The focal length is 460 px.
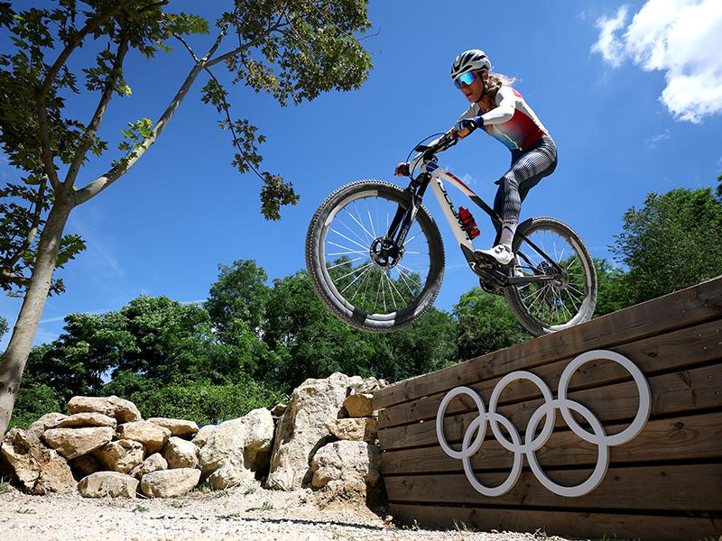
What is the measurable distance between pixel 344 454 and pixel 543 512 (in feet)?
10.4

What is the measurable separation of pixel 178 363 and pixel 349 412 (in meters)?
20.6

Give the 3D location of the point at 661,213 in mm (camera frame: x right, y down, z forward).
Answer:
(18164, -3465, 27747)

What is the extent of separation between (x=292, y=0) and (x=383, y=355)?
20.7 meters

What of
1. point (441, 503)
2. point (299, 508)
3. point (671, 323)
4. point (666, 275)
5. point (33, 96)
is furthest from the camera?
point (666, 275)

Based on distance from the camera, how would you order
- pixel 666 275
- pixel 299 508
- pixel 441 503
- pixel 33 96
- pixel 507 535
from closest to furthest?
pixel 507 535 < pixel 441 503 < pixel 299 508 < pixel 33 96 < pixel 666 275

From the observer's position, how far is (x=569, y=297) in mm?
4834

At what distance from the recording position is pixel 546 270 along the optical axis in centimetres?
455

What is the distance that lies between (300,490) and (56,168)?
609 centimetres

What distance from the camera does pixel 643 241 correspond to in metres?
27.3

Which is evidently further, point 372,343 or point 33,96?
point 372,343

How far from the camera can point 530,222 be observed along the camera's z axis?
469 cm

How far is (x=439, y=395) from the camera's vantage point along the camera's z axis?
4864 millimetres

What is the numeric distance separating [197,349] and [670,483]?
24.6 metres

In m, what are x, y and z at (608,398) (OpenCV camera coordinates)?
(1.73, 0.90, 3.20)

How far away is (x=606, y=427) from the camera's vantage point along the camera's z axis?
319 cm

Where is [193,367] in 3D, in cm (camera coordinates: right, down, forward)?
(-861, 500, 2379)

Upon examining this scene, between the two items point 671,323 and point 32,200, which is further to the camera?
point 32,200

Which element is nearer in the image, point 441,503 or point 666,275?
point 441,503

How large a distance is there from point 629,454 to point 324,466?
4037mm

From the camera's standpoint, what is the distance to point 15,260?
7.51m

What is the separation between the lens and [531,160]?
3.97m

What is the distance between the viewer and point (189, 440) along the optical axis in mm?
8823
